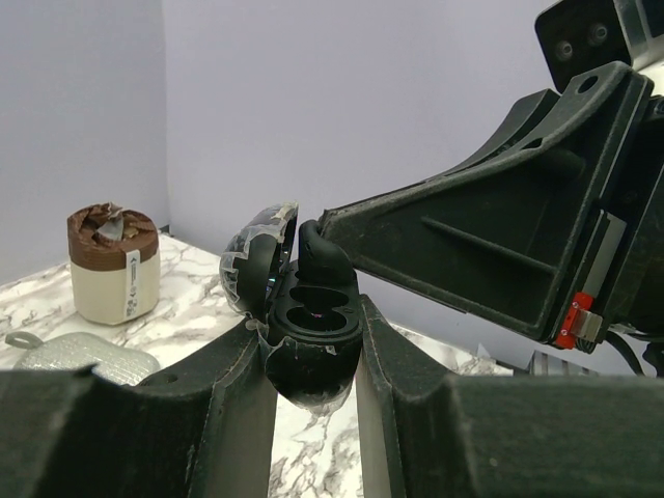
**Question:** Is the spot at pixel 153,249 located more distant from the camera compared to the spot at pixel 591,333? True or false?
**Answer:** true

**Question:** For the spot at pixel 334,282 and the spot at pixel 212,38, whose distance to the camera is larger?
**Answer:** the spot at pixel 212,38

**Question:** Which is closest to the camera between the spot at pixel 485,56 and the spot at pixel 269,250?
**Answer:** the spot at pixel 269,250

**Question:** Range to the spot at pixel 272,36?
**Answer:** 624 millimetres

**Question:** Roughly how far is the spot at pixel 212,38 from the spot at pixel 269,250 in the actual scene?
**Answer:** 703 millimetres

